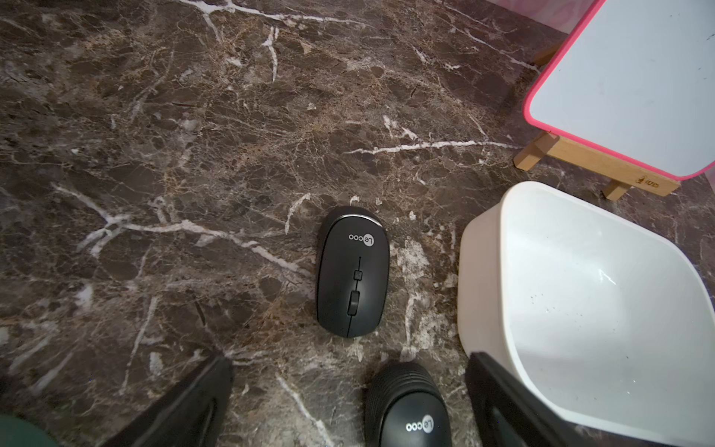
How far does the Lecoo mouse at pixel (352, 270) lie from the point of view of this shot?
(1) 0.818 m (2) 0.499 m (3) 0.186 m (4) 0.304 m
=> (3)
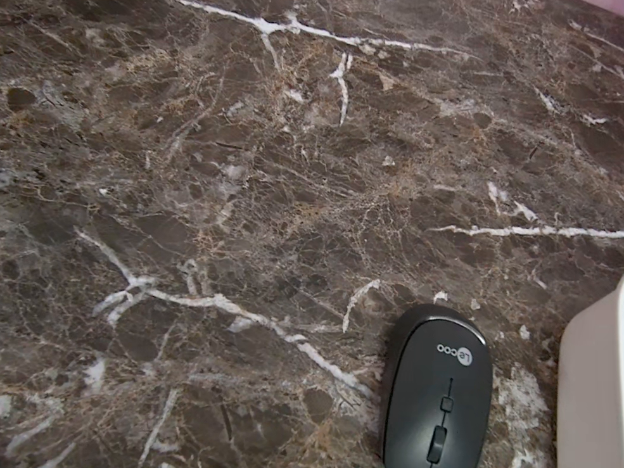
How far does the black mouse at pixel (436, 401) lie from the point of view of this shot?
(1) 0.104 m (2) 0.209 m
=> (2)
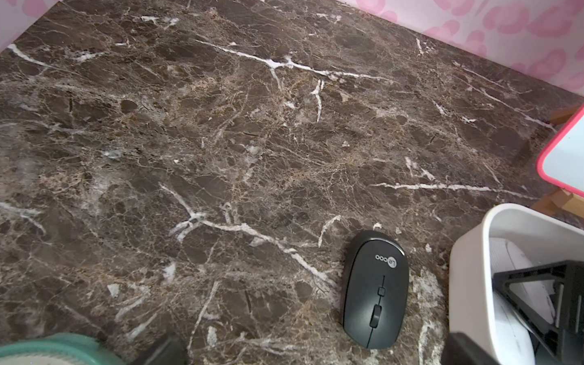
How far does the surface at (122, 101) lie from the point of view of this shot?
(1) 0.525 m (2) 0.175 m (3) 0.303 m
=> (3)
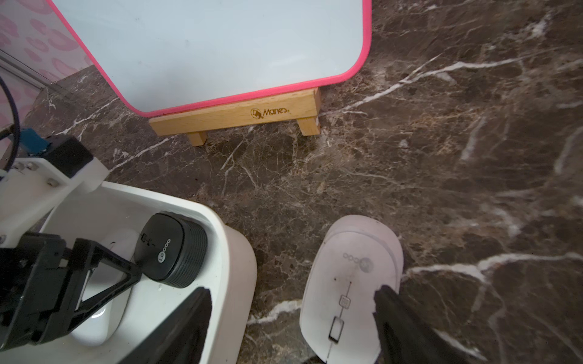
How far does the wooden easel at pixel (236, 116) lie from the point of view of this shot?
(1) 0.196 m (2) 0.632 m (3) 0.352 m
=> (1)
